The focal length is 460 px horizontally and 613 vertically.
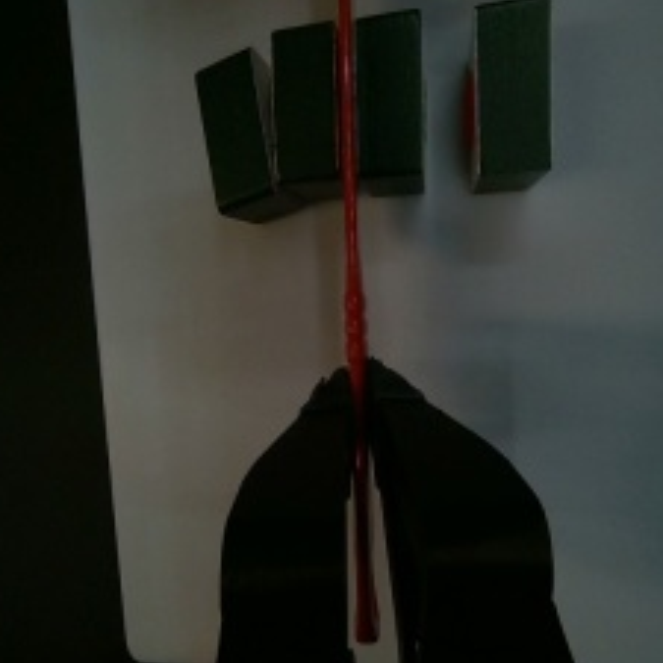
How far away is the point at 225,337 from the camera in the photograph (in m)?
0.192

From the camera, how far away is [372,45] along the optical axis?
0.425ft

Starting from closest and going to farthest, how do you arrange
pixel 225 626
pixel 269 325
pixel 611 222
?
pixel 225 626 < pixel 611 222 < pixel 269 325

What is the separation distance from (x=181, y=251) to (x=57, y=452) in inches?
3.82

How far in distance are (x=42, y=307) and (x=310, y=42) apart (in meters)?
0.157

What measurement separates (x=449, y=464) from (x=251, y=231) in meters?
0.123

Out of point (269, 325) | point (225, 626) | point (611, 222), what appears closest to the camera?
point (225, 626)

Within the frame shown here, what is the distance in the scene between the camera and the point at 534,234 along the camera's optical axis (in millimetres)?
162

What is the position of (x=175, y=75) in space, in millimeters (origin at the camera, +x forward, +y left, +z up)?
(186, 63, 77)

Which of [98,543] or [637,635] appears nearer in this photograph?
[637,635]

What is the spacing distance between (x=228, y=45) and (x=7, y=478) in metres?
0.187

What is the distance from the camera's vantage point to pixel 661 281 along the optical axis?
0.155 meters

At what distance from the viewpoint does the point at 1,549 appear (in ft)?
0.753

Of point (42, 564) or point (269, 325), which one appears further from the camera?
point (42, 564)

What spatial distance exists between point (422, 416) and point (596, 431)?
0.098 metres

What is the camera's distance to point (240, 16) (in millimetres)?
178

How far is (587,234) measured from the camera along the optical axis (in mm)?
158

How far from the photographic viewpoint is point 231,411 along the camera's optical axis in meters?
0.194

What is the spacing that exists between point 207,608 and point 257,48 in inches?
7.06

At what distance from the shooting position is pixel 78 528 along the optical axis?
217 mm

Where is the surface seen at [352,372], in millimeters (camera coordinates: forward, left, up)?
(126, -6, -8)

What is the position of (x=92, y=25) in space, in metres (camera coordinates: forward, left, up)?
(0.191, 0.099, 0.095)

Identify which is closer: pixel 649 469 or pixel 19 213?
pixel 649 469
